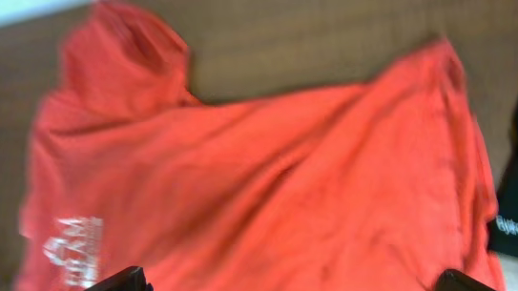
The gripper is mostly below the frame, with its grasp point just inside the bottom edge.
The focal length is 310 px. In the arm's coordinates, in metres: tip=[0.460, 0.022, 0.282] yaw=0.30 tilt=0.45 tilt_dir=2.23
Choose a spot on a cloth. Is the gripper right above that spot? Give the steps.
Cloth: pixel (295, 204)
Where the gripper would land: (331, 198)
Gap right in the picture ~ -0.044 m
Gap up in the picture ~ -0.008 m
Picture right, in the arm's axes = (cos(yaw), sin(yaw)) = (cos(0.30), sin(0.30)) = (0.955, 0.296)
Picture up, in the arm's axes = (-sin(yaw), cos(yaw)) = (-0.296, 0.955)
Move = gap right * picture right + gap up * picture up = -0.044 * (0.955, 0.296) + (-0.008) * (-0.296, 0.955) = (-0.040, -0.021) m
New position = tip + move = (0.460, 0.022) + (-0.040, -0.021) = (0.420, 0.001) m
Distance to move = sqrt((-0.040)**2 + (-0.021)**2) = 0.045 m
Lined up (within 0.02 m)? 0.045 >= 0.02, so no
